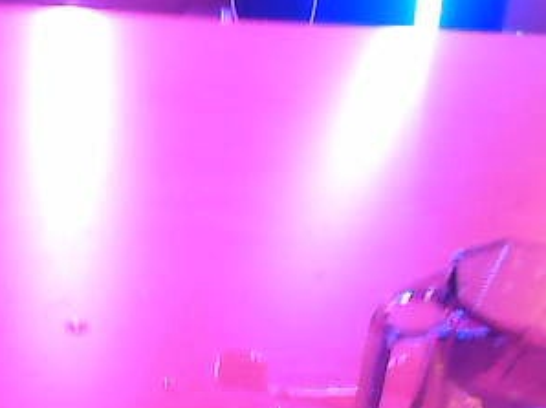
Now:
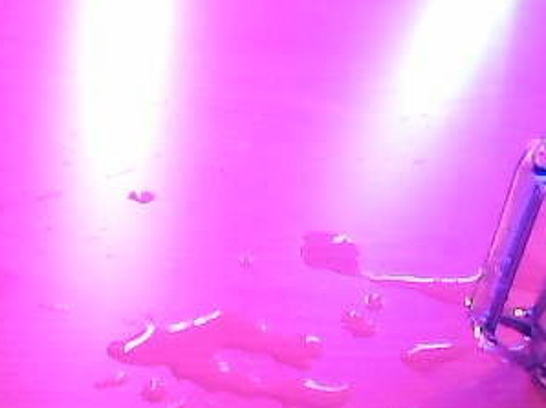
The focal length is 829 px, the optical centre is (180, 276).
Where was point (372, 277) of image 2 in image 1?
[277, 392]
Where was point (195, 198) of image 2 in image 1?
[124, 325]
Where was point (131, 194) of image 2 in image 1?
[67, 326]
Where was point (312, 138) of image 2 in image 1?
[229, 257]
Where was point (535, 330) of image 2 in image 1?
out of view
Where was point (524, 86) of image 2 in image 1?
[419, 193]
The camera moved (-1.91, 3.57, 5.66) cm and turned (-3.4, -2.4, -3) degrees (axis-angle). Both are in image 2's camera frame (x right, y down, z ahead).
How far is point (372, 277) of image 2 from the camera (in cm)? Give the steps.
Match in image 1: (277, 392)
Lens distortion: small
Corrected for the turn = (277, 392) rotated by (3.4, 2.4, 3) degrees = (307, 349)
Disparity in y = 349 − 277 = 72 px
Pixels from centre = 349 − 276 = 73 px
Depth = (focal length × move down − pixels from centre × move ahead) / disparity = (829 × 3.57 − 73 × 5.66) / 72 = (2959.53 − 413.18) / 72 = 2546.35 / 72 = 35.4 cm
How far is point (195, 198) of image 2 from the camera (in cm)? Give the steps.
Match in image 1: (124, 325)
Lens distortion: small
Corrected for the turn = (124, 325) rotated by (3.4, 2.4, 3) degrees = (158, 274)
Disparity in y = 274 − 198 = 76 px
Pixels from centre = 274 − 276 = -2 px
Depth = (focal length × move down − pixels from centre × move ahead) / disparity = (829 × 3.57 − (-2) × 5.66) / 76 = (2959.53 − (-11.32)) / 76 = 2970.85 / 76 = 39.1 cm
